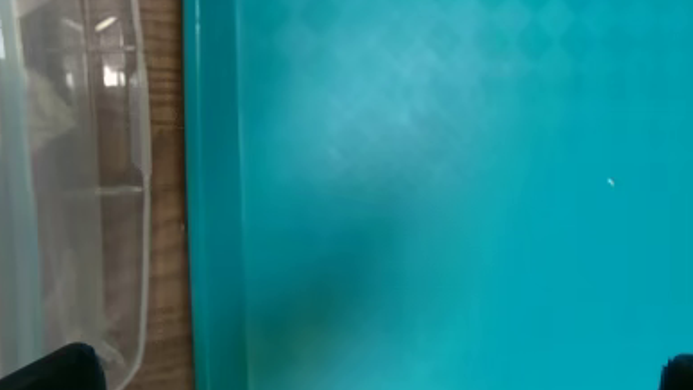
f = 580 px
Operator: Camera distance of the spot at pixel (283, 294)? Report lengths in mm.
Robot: Roughly 214 mm.
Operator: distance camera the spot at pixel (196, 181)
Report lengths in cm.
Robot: Roughly 19.4 cm.
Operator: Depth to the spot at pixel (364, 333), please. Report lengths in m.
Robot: Roughly 0.220 m.
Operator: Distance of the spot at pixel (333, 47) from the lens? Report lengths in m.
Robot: Roughly 0.204 m.
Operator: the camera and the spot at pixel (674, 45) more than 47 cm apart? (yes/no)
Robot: No.
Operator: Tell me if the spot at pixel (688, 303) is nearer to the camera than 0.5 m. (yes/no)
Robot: Yes.
